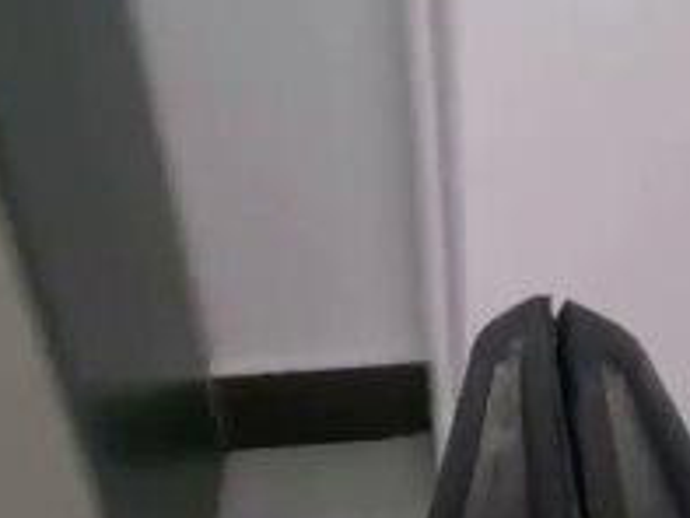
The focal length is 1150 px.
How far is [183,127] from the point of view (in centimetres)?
75.3

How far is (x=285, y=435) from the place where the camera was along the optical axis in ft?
2.87

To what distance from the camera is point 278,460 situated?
87.3 centimetres

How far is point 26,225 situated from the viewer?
0.50 m

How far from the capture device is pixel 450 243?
497mm

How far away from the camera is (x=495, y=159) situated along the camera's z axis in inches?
18.41

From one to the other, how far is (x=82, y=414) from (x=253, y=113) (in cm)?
26.6

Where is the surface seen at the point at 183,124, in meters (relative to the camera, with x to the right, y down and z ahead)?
(-0.099, -0.083, 0.752)

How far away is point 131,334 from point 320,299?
20.2cm

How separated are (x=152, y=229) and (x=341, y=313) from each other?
0.16 meters

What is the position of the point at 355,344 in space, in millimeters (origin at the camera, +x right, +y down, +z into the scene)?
(9, 64, 838)

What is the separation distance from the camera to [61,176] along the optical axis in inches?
21.65

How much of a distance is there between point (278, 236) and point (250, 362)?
0.11m

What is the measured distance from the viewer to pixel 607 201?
0.47 m

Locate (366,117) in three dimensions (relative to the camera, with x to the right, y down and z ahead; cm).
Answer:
(1.5, -8.8, 74.4)

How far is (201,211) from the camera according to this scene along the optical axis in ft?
2.57
